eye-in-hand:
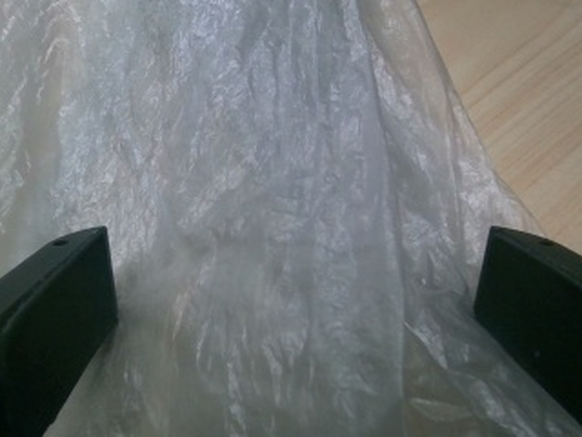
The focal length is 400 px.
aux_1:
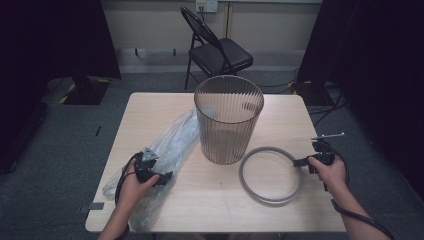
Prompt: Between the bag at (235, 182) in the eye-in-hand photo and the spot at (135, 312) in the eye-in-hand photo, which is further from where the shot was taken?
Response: The bag at (235, 182) in the eye-in-hand photo

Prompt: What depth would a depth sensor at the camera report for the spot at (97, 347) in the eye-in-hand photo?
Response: Approximately 7.8cm

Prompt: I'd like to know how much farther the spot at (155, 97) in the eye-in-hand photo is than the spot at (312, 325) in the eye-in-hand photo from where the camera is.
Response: Approximately 4.1cm

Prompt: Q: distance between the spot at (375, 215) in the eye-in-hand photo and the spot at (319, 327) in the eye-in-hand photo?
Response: Approximately 3.1cm

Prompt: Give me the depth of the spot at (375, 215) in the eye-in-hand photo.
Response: Approximately 10.0cm

